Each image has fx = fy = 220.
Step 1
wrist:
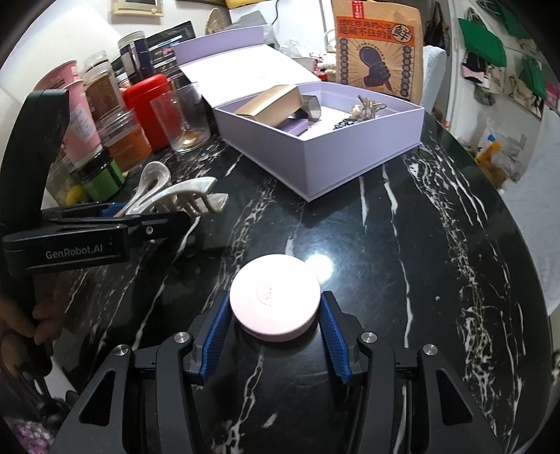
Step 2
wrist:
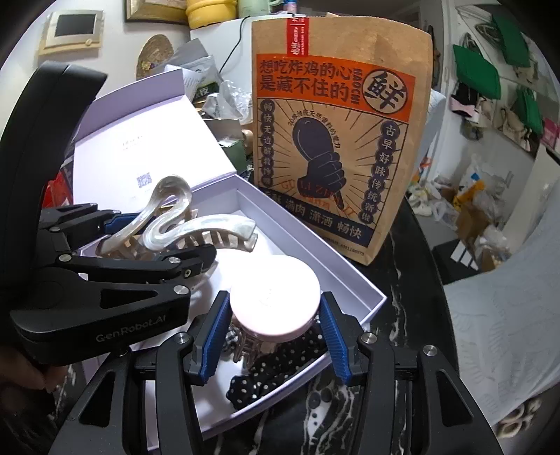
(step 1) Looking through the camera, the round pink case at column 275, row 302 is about 10.7 cm away.
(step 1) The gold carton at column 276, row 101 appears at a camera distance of 24.1 cm.
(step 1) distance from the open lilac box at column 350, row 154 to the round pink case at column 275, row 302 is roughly 14.9 cm
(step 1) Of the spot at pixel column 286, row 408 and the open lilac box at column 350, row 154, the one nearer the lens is the spot at pixel column 286, row 408.
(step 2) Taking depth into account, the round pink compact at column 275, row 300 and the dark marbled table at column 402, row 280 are 17.1 cm apart.
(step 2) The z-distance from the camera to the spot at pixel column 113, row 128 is 24.5 cm.
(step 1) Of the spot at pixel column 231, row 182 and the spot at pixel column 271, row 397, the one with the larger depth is the spot at pixel column 231, row 182.
